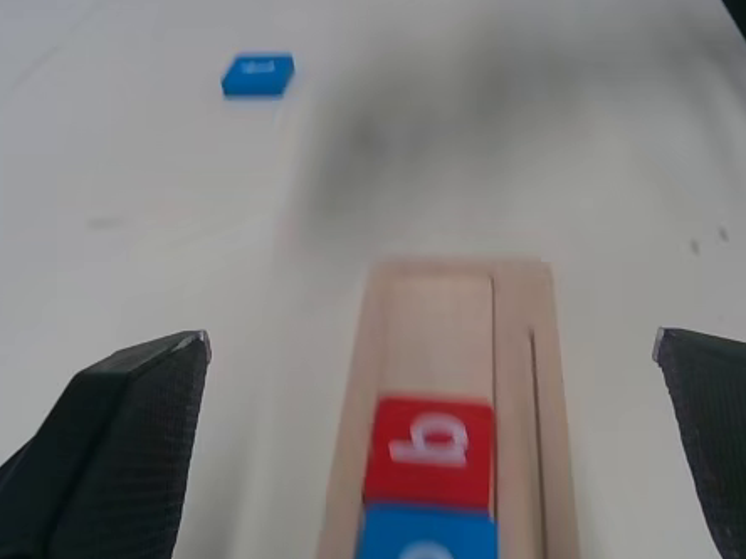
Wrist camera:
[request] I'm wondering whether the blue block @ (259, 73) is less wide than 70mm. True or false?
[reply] True
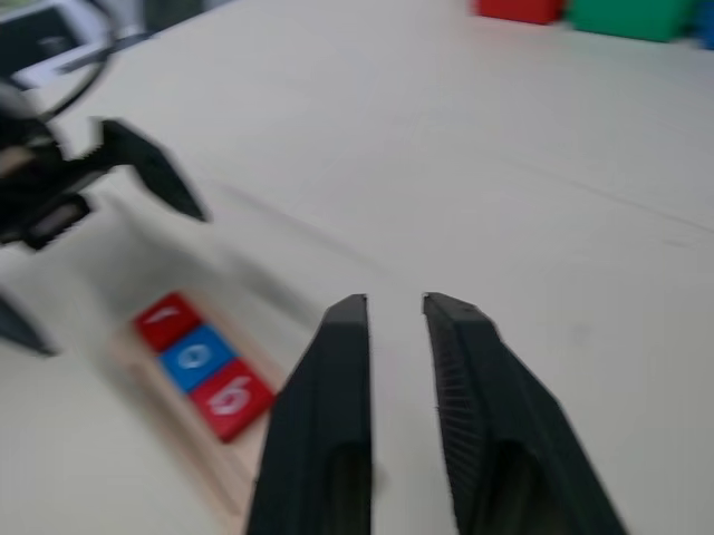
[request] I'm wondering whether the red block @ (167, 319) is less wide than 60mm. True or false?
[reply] True
